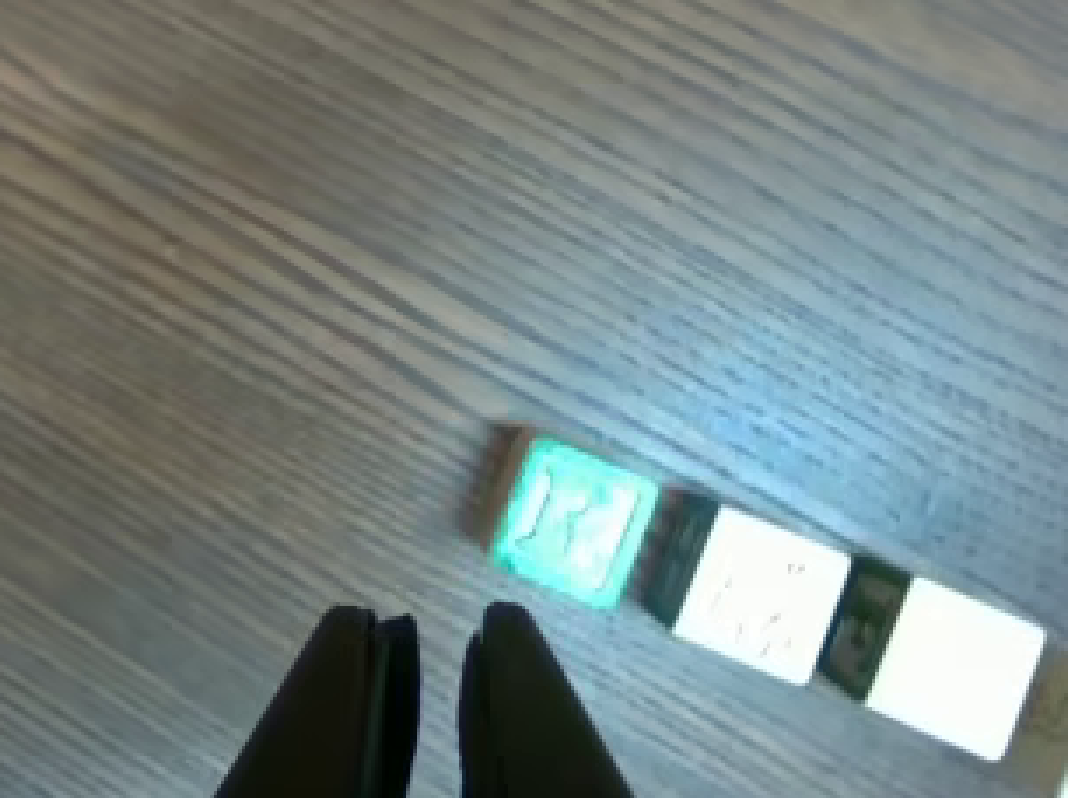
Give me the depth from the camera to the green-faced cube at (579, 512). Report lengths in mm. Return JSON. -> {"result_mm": 243}
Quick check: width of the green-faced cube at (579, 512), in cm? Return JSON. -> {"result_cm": 2.8}
